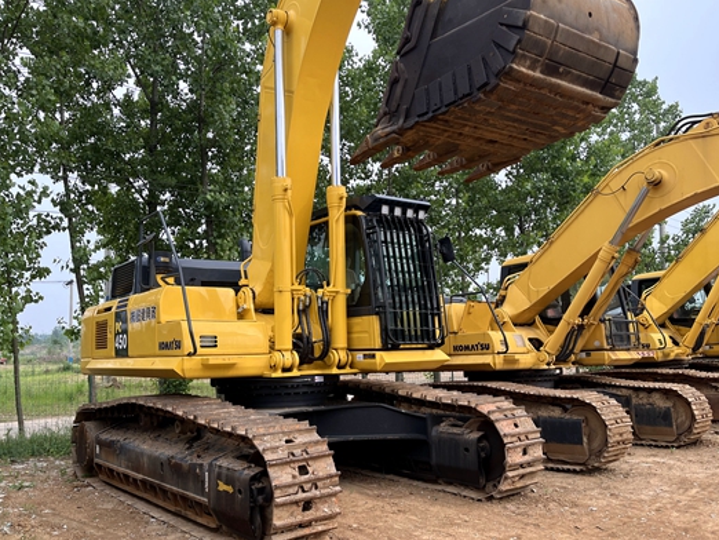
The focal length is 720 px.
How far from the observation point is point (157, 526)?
5901 mm

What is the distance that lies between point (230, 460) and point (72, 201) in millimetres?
7247

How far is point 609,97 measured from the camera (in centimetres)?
583

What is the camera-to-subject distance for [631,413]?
10.2 meters

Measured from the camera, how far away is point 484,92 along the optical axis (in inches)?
213

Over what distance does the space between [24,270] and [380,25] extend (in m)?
11.6

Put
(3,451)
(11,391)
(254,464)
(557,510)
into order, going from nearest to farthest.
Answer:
(254,464), (557,510), (3,451), (11,391)

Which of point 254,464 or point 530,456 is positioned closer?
point 254,464

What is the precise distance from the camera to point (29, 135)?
932 centimetres

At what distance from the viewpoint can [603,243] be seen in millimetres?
9824

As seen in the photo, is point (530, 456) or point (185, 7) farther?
point (185, 7)

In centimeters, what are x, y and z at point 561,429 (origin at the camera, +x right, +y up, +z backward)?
(229, -181, -817)

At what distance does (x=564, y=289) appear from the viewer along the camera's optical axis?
1047 cm

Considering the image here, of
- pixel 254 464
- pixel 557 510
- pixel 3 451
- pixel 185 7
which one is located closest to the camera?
pixel 254 464

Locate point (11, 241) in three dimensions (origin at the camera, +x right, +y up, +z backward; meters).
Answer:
(-4.36, 0.35, -8.93)

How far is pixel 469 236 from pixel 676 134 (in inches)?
330

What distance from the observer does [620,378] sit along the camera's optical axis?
36.7ft

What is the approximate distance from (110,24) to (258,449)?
9127mm

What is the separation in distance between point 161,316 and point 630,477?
5.21 m

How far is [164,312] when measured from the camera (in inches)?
251

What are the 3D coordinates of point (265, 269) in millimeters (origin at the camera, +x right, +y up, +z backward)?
(-885, 6, -6716)

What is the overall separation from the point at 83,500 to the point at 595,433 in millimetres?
5440

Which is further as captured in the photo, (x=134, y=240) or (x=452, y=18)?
(x=134, y=240)
